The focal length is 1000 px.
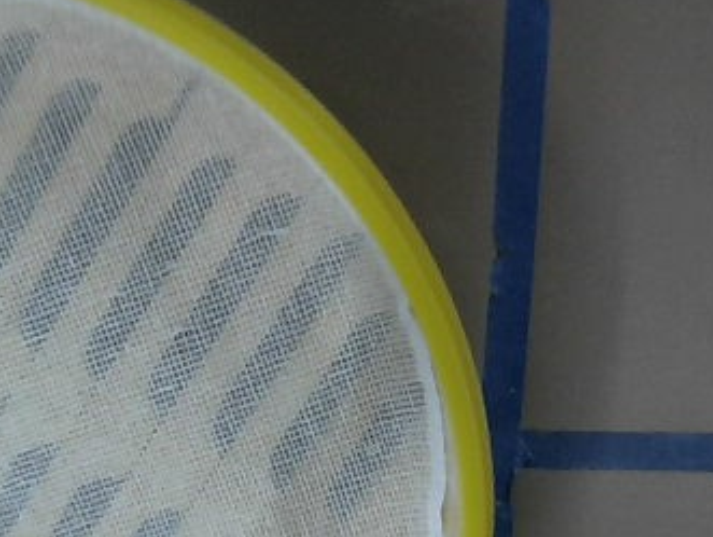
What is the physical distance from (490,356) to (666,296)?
43 millimetres

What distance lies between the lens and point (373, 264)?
206mm

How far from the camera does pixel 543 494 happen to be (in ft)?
0.823

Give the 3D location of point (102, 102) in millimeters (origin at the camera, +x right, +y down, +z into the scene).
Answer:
(-51, -33, 200)

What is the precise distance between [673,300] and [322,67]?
0.099 meters

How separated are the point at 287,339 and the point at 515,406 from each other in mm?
66

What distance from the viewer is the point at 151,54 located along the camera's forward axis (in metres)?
0.196

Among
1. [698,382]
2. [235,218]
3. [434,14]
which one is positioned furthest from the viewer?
[698,382]

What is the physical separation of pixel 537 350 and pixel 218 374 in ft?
0.259

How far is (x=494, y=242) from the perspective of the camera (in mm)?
238

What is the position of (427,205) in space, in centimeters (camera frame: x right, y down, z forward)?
(1.6, -1.4, 23.5)

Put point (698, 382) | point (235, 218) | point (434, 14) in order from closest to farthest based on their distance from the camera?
point (235, 218) < point (434, 14) < point (698, 382)

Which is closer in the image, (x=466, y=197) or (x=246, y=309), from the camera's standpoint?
(x=246, y=309)

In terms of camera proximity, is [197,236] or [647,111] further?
[647,111]

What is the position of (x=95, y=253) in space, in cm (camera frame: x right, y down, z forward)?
(-5.5, -0.3, 20.8)

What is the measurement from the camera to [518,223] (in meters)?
0.238

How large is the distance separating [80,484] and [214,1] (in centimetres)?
11.1

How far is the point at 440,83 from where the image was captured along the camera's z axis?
0.230m

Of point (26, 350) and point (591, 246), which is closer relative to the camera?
point (26, 350)

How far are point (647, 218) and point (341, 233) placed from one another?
78 mm

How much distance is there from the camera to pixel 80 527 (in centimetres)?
21.9

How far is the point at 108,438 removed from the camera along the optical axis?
8.48 inches

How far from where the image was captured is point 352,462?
218mm
